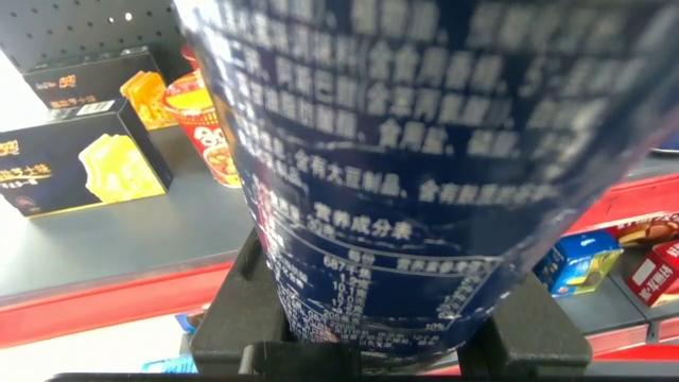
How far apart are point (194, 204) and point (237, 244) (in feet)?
0.262

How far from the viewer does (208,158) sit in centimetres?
34.6

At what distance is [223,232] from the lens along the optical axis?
33.3 centimetres

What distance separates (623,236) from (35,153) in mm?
949

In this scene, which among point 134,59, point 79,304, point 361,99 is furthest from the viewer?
point 134,59

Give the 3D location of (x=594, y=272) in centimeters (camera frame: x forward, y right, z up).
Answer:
(63.1, 46.7, -14.5)

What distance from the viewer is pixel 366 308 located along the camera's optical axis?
62 millimetres

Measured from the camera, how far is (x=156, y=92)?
44.5cm

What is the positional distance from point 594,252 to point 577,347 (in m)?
0.664

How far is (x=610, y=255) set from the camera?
60.3 cm

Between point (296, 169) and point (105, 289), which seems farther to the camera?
point (105, 289)

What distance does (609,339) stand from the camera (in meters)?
0.637

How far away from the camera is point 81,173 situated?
34.8 centimetres

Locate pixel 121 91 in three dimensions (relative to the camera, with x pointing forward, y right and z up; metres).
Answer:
(0.436, -0.274, 0.127)

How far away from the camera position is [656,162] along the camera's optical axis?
34.4 centimetres

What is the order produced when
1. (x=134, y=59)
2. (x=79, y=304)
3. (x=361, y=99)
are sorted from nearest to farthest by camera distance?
(x=361, y=99) < (x=79, y=304) < (x=134, y=59)

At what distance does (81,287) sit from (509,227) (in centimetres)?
36.3

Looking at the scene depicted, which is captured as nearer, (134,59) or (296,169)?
(296,169)

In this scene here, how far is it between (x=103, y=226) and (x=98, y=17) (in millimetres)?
256

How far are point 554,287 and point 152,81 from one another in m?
0.740

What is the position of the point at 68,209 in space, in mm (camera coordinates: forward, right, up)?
(375, -293, -18)

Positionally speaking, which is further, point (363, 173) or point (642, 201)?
point (642, 201)

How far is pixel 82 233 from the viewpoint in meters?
0.349
